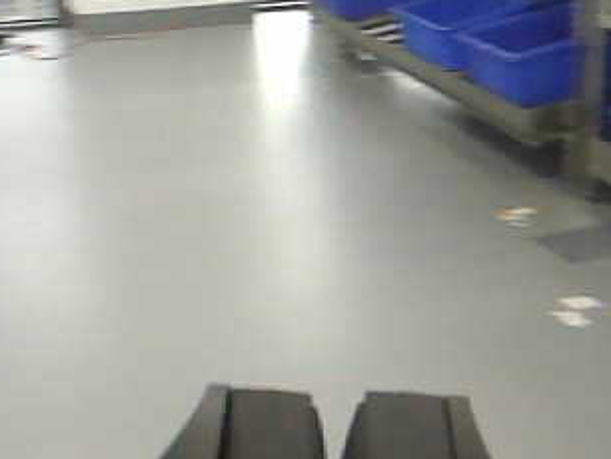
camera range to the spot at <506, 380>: 1.79 metres.
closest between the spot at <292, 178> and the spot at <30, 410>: The spot at <30, 410>.
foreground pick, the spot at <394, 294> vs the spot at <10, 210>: The spot at <394, 294>.
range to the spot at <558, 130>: 2.68 metres.
